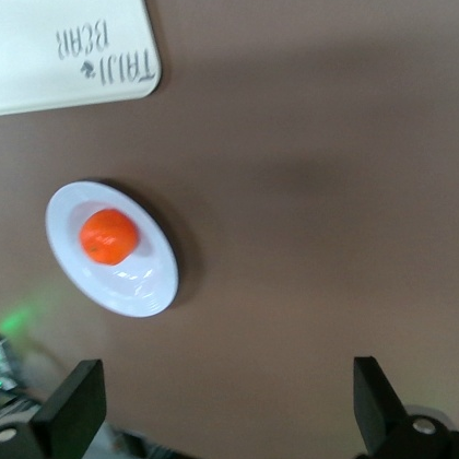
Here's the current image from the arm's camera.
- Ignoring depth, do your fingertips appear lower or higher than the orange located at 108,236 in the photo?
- Lower.
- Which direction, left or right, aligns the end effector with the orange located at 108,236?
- Left.
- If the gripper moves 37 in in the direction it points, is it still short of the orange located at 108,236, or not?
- No.
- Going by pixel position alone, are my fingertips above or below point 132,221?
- Below.
